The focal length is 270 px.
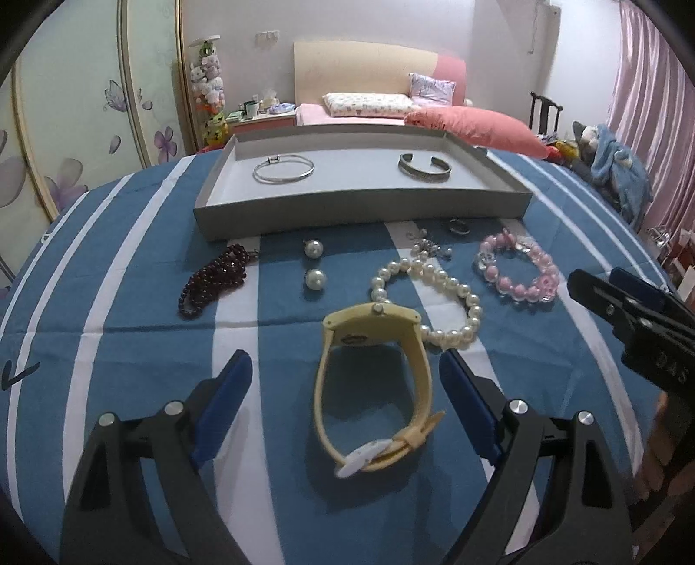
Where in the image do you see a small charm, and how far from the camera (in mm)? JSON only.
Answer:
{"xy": [430, 248], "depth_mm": 194}

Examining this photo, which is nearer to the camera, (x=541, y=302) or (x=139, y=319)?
(x=139, y=319)

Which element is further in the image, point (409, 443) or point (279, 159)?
point (279, 159)

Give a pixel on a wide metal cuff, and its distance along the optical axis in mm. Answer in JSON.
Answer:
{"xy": [425, 168], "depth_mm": 300}

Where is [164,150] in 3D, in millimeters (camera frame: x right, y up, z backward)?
(-1130, 824, -1221)

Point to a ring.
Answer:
(458,226)

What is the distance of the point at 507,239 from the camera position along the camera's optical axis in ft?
0.672

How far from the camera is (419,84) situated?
1.588 meters

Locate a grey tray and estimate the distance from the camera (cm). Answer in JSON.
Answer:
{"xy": [347, 214], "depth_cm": 20.2}

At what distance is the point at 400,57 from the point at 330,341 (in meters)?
2.279

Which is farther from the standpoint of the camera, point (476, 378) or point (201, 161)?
point (201, 161)

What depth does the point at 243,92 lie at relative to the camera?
5.032 ft

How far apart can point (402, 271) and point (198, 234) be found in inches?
6.71

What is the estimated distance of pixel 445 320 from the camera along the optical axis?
0.154m

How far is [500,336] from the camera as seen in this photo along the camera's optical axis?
146 millimetres

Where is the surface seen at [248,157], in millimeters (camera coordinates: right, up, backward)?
(-129, 167, -309)

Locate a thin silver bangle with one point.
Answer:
(283, 169)

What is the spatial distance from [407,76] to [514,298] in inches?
86.98

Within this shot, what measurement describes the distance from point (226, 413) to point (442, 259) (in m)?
0.172

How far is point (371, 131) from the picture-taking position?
333mm

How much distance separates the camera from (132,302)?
0.498ft

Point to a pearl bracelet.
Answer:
[430, 300]

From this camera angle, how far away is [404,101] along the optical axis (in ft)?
5.029
